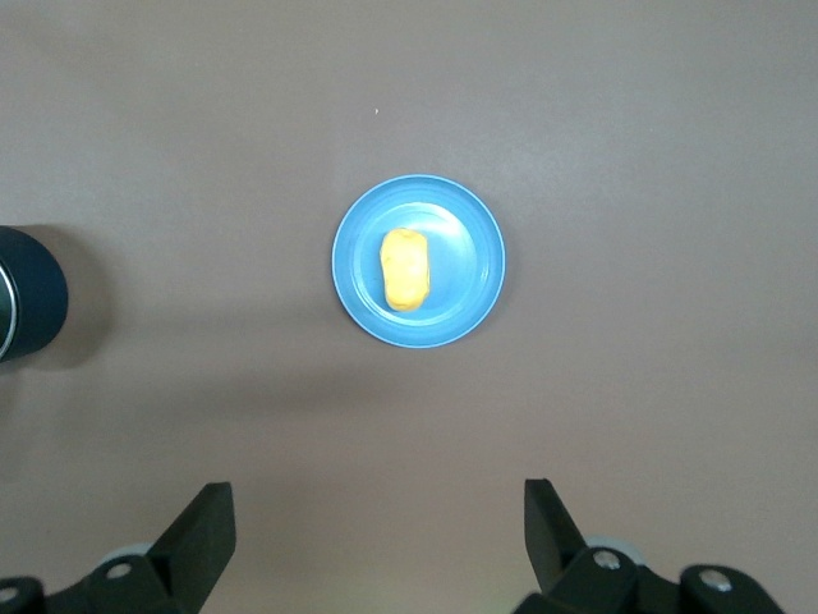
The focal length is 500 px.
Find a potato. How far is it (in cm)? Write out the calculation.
Pixel: (405, 271)
Edges: (402, 227), (408, 310)
Span in the image = √((408 - 402)² + (310 - 227)²) = 83 px
Real span ≈ 9.2 cm
Depth = focal length × real span / span in the image = 500 × 9.2 / 83 = 55.4 cm
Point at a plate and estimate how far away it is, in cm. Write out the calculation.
Pixel: (465, 256)
Edges: (331, 261), (505, 261)
Span in the image = 505 - 331 = 174 px
Real span ≈ 20.0 cm
Depth = focal length × real span / span in the image = 500 × 20.0 / 174 = 57.5 cm
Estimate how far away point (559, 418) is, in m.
0.612
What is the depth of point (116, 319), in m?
0.599
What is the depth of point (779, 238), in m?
0.577
